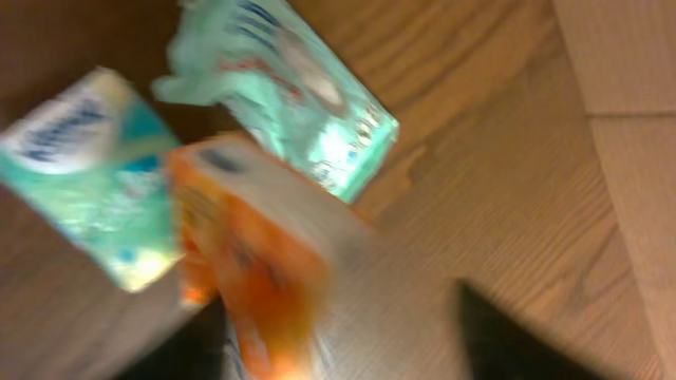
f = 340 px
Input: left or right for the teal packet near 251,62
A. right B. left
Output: B
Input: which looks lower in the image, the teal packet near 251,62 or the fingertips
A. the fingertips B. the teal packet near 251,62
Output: A
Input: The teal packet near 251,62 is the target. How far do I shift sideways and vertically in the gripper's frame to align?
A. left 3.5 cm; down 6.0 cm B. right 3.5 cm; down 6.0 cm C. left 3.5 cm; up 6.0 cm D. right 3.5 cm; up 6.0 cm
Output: C
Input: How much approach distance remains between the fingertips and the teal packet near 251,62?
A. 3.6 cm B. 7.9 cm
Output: B
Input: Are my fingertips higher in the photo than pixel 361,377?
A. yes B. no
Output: A
